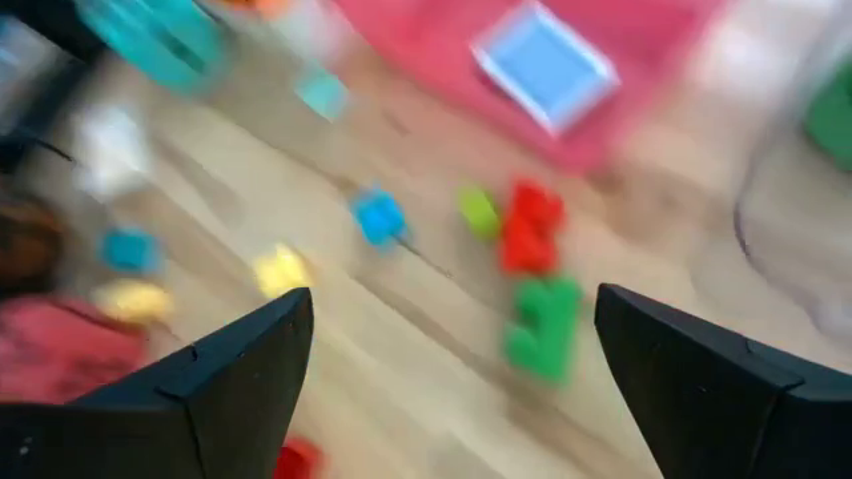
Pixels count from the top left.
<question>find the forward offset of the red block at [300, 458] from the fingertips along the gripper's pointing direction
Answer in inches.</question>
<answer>5.1 in</answer>
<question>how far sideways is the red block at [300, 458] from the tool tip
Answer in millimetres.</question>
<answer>97 mm to the left</answer>
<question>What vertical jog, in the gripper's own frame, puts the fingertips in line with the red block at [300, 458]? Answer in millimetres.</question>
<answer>192 mm down</answer>
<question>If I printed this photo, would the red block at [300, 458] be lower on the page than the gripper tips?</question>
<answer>yes</answer>
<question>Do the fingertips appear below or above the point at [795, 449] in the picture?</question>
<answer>above</answer>
